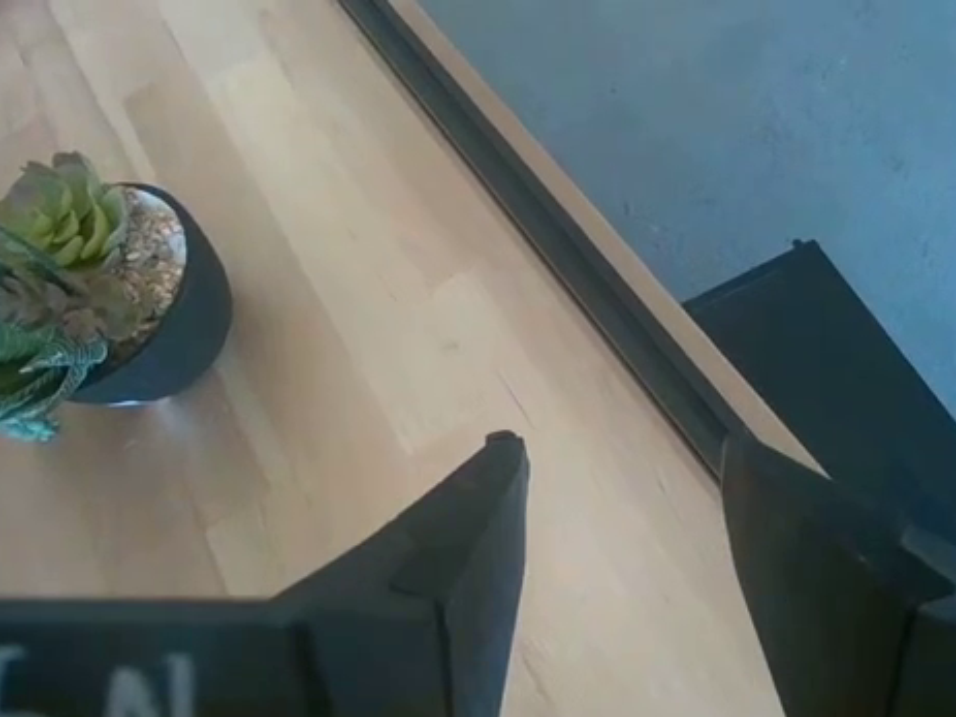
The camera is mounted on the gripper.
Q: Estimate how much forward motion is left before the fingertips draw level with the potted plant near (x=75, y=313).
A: 13.6 centimeters
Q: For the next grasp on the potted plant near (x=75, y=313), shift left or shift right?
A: left
